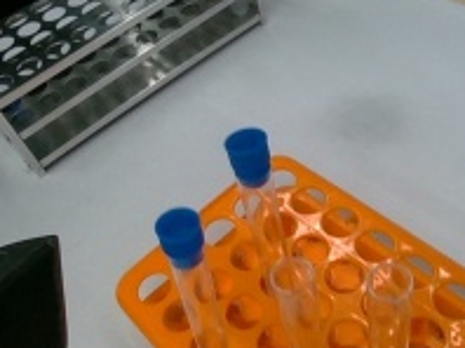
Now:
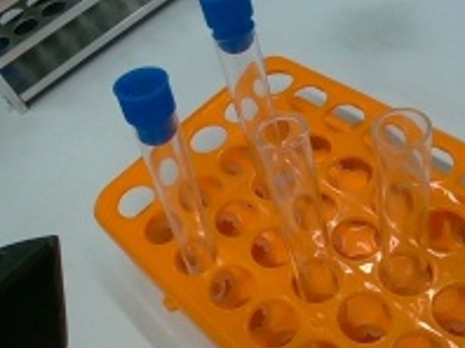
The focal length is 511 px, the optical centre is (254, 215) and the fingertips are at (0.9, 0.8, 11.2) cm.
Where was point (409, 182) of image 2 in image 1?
[394, 322]
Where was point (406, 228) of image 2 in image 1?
[391, 346]
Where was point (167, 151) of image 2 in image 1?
[196, 274]
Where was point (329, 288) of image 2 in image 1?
out of view
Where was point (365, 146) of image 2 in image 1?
[358, 251]
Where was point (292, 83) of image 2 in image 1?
[295, 183]
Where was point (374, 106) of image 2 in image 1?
[368, 213]
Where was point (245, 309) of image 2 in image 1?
out of view
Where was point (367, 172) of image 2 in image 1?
[359, 271]
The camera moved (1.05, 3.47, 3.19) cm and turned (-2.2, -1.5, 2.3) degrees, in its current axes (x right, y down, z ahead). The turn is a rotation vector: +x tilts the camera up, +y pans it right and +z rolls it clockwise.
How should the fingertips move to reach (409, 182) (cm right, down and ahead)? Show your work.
In image 1: (394, 322)
Lens distortion: small
With the camera's turn undone = (394, 322) rotated by (2.2, 1.5, -2.3) degrees = (411, 296)
Shift in y = 296 − 182 = 114 px
Pixels from centre = 296 − 215 = 81 px
Depth = (focal length × move down − pixels from centre × move ahead) ÷ shift = (511 × 3.47 − 81 × 3.19) ÷ 114 = (1773.17 − 258.39) ÷ 114 = 1514.78 ÷ 114 = 13.3 cm
Right of the camera = (x − centre x) × depth ÷ focal length = (409 − 254) × 13.3 ÷ 511 = 4.0 cm
Down from the camera = (y − centre y) × depth ÷ focal length = (182 − 215) × 13.3 ÷ 511 = -0.9 cm
From the fingertips = (right, down, depth) − fingertips = (4.0, -0.9, 13.3) − (0.9, 0.8, 11.2) = (3.1, -1.7, 2.1) cm
Between the fingers? no
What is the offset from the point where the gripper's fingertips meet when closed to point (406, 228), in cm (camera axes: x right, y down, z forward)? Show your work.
In image 1: (391, 346)
Lens distortion: small
With the camera's turn undone = (391, 346) rotated by (2.2, 1.5, -2.3) degrees = (409, 320)
Shift in y = 320 − 228 = 92 px
Pixels from centre = 320 − 215 = 105 px
Depth = (focal length × move down − pixels from centre × move ahead) ÷ shift = (511 × 3.47 − 105 × 3.19) ÷ 92 = (1773.17 − 334.95) ÷ 92 = 1438.22 ÷ 92 = 15.6 cm
Right of the camera = (x − centre x) × depth ÷ focal length = (406 − 254) × 15.6 ÷ 511 = 4.6 cm
Down from the camera = (y − centre y) × depth ÷ focal length = (228 − 215) × 15.6 ÷ 511 = 0.4 cm
From the fingertips = (right, down, depth) − fingertips = (4.6, 0.4, 15.6) − (0.9, 0.8, 11.2) = (3.7, -0.4, 4.4) cm
Between the fingers? no
